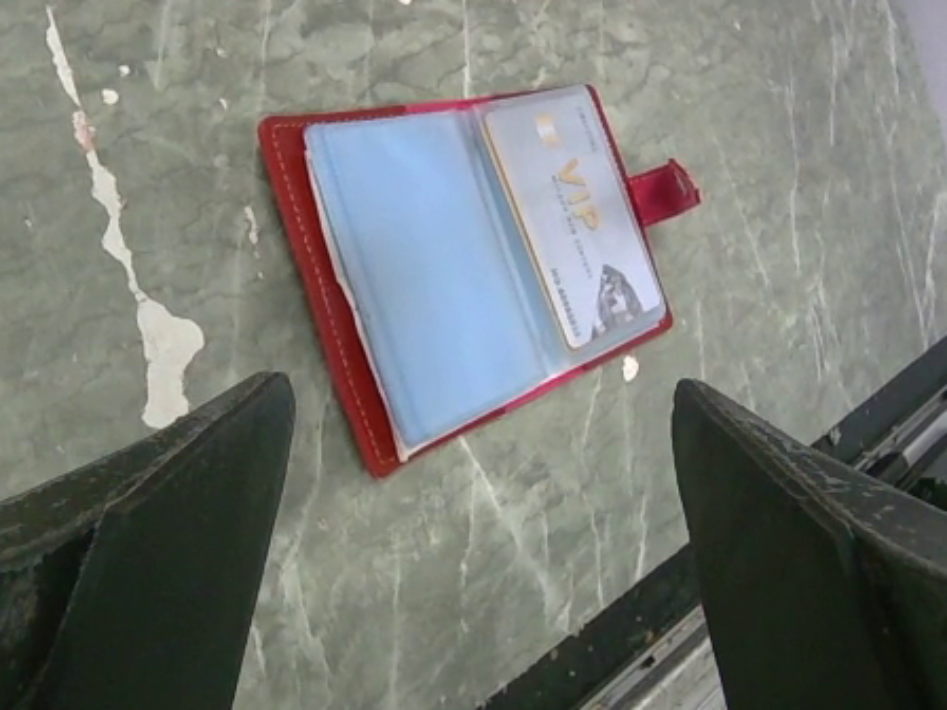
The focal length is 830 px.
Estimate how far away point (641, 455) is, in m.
0.315
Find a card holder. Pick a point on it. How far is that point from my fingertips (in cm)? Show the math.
Where the fingertips would meet: at (495, 403), depth ≈ 14.9 cm
Card holder: at (436, 315), depth ≈ 25.0 cm
Forward = object depth − fingertip depth = 25.0 − 14.9 = 10.1 cm
Right of the fingertips ≈ -1.7 cm
Down from the fingertips ≈ -1.4 cm
Straight-line distance = √(forward² + right² + down²) = √(10.1² + (-1.7)² + (-1.4)²) = 10.3 cm
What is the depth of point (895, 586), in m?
0.070
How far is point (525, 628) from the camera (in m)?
0.263
